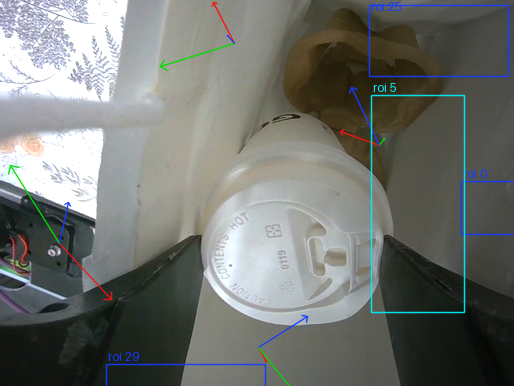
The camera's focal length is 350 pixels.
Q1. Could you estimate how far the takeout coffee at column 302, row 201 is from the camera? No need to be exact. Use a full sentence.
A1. The takeout coffee at column 302, row 201 has a depth from the camera of 13 cm.

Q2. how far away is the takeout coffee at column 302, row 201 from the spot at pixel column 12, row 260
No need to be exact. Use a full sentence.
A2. Between the spot at pixel column 12, row 260 and the takeout coffee at column 302, row 201, the distance is 49 cm.

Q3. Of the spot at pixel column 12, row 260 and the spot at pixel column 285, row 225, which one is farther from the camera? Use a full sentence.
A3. Measured from the camera, the farther of the spot at pixel column 285, row 225 and the spot at pixel column 12, row 260 is the spot at pixel column 12, row 260.

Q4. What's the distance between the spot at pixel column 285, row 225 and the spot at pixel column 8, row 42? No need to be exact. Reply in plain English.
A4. Straight-line distance, the spot at pixel column 285, row 225 to the spot at pixel column 8, row 42: 39 cm.

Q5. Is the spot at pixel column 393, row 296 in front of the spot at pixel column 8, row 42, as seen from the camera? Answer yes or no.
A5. Yes

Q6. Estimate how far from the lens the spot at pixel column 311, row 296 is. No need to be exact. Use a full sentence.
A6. The spot at pixel column 311, row 296 sits 14 cm from the camera.

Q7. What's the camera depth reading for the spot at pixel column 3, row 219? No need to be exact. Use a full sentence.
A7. The spot at pixel column 3, row 219 has a depth from the camera of 44 cm.

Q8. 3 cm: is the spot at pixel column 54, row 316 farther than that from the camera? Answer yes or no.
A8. Yes

